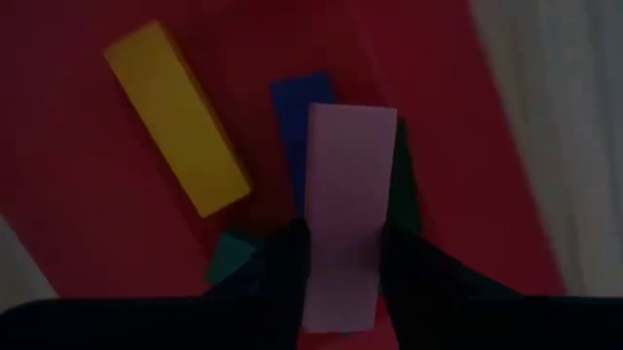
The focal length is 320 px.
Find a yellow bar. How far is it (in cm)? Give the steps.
Location: (176, 117)
Edge pixels: (130, 34), (230, 204)
Size in the image = sqrt((230 - 130)^2 + (204 - 34)^2) = 197 px
True size ≈ 7.5 cm
Depth = focal length * true size / size in the image = 320 * 7.5 / 197 = 12.2 cm
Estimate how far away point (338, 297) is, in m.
0.103
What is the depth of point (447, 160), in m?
0.150
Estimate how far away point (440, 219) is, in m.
0.155
